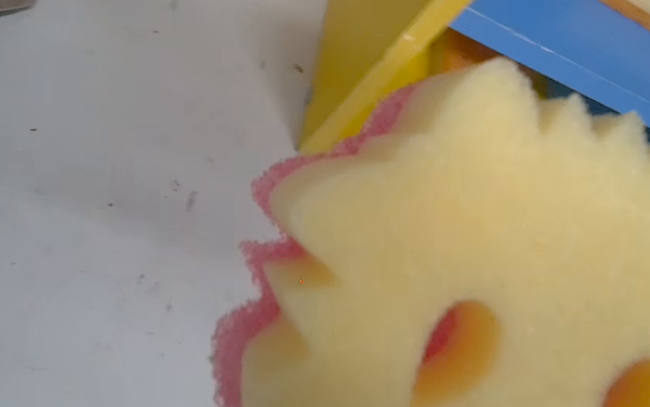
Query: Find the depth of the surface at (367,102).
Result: The depth is 25.4 centimeters.
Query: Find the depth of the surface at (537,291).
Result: The depth is 8.6 centimeters.
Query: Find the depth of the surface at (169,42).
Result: The depth is 29.9 centimeters.
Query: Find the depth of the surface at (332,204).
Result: The depth is 7.7 centimeters.
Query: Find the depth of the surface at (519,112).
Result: The depth is 8.3 centimeters.
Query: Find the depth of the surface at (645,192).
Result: The depth is 9.0 centimeters.
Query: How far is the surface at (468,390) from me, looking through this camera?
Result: I'd say 8.5 centimeters.
